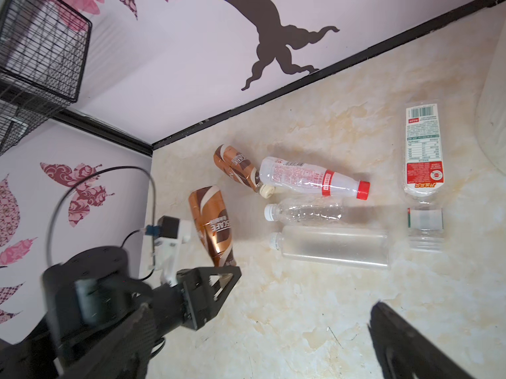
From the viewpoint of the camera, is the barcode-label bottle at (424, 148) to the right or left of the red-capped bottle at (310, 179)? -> right
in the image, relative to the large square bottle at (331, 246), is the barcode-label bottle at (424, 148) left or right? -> right
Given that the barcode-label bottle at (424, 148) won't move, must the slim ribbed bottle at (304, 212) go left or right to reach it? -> right
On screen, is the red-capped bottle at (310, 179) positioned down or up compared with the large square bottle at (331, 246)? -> up
